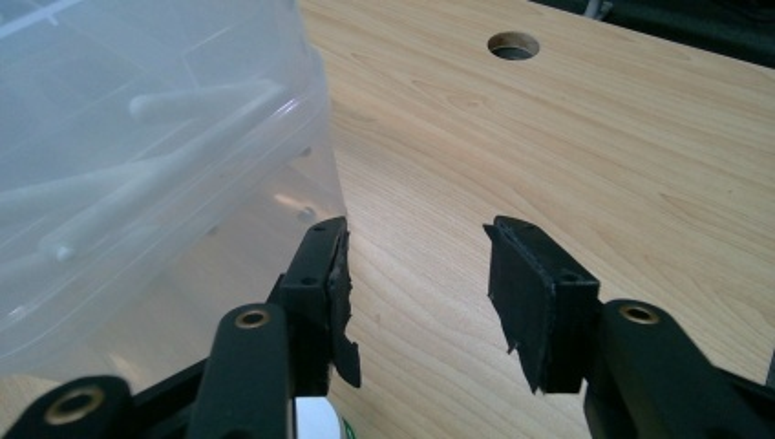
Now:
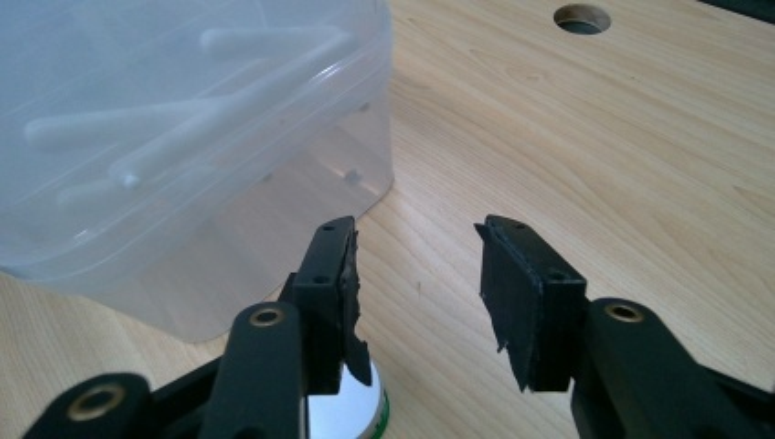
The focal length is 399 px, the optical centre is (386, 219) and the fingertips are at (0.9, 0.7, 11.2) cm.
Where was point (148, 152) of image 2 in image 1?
[83, 221]
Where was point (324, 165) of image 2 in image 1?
[272, 211]
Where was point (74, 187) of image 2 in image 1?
[1, 265]
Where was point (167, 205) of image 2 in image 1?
[108, 271]
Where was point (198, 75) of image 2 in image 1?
[130, 141]
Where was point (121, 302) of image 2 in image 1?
[68, 371]
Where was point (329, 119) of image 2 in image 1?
[272, 167]
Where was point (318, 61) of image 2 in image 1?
[254, 114]
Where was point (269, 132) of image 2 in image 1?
[210, 187]
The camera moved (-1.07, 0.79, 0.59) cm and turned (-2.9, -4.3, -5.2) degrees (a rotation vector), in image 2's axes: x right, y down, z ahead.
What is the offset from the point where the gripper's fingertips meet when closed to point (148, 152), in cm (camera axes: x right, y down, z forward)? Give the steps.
In image 1: (83, 221)
Lens distortion: small
Corrected for the turn = (83, 221) rotated by (2.9, 4.3, 5.2) degrees = (129, 176)
Shift in y = 176 - 152 = 24 px
Pixels from centre = 176 - 219 = -43 px
Depth = (focal length * move down - pixels from centre * move ahead) / shift = (399 * 0.79 - (-43) * 0.59) / 24 = (315.21 - (-25.37)) / 24 = 340.58 / 24 = 14.2 cm
Right of the camera = (x - centre x) * depth / focal length = (148 - 386) * 14.2 / 399 = -8.5 cm
Down from the camera = (y - centre y) * depth / focal length = (152 - 219) * 14.2 / 399 = -2.4 cm
From the fingertips = (right, down, depth) - fingertips = (-8.5, -2.4, 14.2) - (0.9, 0.7, 11.2) = (-9.4, -3.1, 3.0) cm
Between the fingers? no
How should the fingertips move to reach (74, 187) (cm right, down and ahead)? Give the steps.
In image 1: (1, 265)
Lens distortion: small
Corrected for the turn = (1, 265) rotated by (2.9, 4.3, 5.2) degrees = (54, 211)
Shift in y = 211 - 187 = 24 px
Pixels from centre = 211 - 219 = -8 px
Depth = (focal length * move down - pixels from centre * move ahead) / shift = (399 * 0.79 - (-8) * 0.59) / 24 = (315.21 - (-4.72)) / 24 = 319.93 / 24 = 13.3 cm
Right of the camera ~ -10.6 cm
Down from the camera ~ -1.1 cm
From the fingertips = (right, down, depth) - fingertips = (-10.6, -1.1, 13.3) - (0.9, 0.7, 11.2) = (-11.5, -1.8, 2.1) cm
Between the fingers? no
